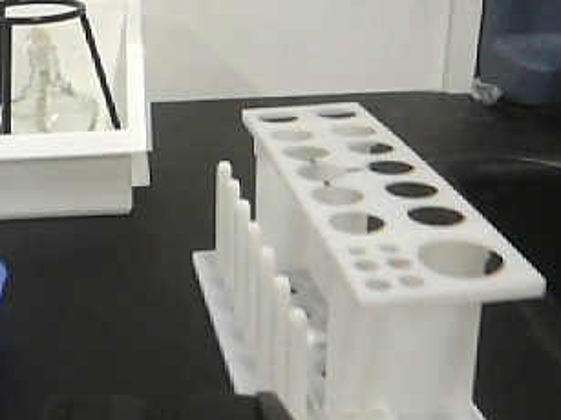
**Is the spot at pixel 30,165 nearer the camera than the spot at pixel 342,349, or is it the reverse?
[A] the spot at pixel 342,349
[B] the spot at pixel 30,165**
[A]

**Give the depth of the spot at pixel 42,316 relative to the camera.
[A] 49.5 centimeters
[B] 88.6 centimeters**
[A]

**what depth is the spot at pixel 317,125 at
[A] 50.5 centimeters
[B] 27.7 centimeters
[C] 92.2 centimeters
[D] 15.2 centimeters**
[A]

